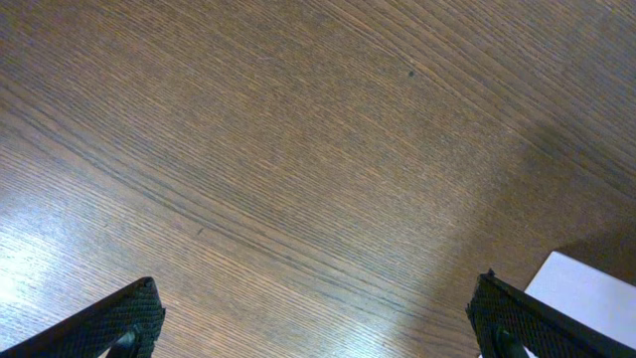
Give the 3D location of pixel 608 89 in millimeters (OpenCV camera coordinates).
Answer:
(208, -65, 230)

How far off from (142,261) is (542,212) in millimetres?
291

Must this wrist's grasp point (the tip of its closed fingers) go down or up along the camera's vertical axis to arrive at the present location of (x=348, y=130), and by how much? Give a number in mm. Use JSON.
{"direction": "up", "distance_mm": 67}

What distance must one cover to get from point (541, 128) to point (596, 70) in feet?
0.184

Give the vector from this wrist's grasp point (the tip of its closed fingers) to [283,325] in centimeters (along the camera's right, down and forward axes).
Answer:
(-2.5, 7.3, 14.1)

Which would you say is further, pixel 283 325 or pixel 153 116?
pixel 283 325

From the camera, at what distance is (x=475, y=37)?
21.7 centimetres

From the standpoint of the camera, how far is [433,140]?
225mm

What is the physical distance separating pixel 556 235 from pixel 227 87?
264 mm

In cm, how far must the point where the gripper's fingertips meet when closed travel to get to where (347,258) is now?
14.0

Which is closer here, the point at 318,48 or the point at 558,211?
the point at 318,48

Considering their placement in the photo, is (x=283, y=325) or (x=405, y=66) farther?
(x=283, y=325)

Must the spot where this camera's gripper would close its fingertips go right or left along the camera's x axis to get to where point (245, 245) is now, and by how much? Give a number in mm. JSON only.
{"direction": "left", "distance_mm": 50}

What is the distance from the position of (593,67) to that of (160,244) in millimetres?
328

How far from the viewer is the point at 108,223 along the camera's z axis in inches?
8.46

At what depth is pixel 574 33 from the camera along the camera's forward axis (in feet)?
0.728

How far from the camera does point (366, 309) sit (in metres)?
0.239

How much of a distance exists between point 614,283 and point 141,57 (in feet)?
1.071

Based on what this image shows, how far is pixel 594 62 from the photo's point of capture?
22.6 centimetres

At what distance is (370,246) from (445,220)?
0.058 metres

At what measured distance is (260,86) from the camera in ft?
0.689

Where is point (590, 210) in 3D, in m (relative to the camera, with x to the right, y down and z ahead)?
(0.207, 0.023, 0.242)

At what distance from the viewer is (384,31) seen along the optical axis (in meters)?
0.211

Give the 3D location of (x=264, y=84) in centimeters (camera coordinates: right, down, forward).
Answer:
(-3.5, -6.2, 21.0)

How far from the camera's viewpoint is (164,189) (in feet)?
0.704
